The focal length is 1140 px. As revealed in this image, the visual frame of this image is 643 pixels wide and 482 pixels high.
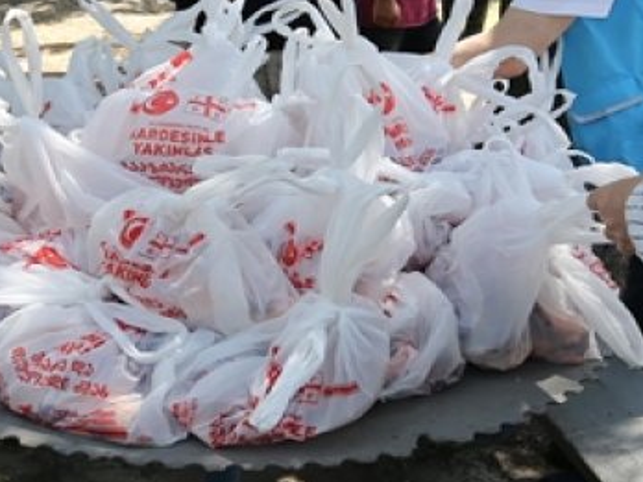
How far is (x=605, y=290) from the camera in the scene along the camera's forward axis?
2.01m

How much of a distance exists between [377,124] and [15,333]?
2.23 ft

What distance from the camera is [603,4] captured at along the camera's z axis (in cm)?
241

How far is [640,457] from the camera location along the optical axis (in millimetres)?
2284

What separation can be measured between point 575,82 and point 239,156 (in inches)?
39.9

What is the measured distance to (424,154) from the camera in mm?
2224

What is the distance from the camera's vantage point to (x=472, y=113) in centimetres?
230

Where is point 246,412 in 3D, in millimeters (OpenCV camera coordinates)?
(-113, 248, 1712)

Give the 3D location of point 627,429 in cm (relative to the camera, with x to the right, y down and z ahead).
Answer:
(62, 37, 238)

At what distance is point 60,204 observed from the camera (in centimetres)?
208

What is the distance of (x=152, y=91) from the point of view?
2.10 metres

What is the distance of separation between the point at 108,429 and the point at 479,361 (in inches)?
26.2

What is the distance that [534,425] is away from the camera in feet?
11.7

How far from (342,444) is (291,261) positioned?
33cm

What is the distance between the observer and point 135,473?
337 centimetres

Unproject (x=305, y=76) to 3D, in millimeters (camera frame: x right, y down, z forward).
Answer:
(-32, -318, 2157)
